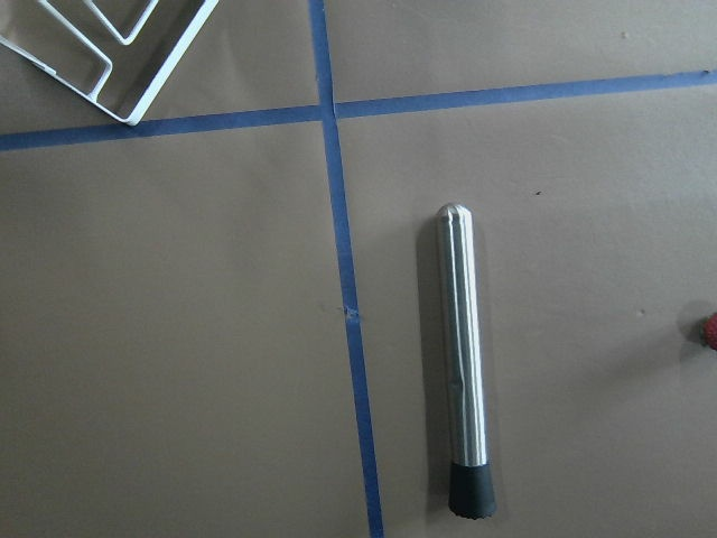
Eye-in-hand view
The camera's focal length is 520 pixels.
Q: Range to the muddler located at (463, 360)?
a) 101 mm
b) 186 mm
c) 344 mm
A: c) 344 mm
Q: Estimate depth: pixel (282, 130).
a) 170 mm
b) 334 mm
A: b) 334 mm
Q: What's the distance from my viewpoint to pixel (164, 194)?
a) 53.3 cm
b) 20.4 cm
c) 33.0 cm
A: c) 33.0 cm
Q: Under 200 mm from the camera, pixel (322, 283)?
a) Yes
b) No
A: b) No
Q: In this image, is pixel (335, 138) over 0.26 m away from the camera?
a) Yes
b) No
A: a) Yes
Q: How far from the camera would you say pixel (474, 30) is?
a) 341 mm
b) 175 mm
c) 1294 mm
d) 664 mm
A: a) 341 mm
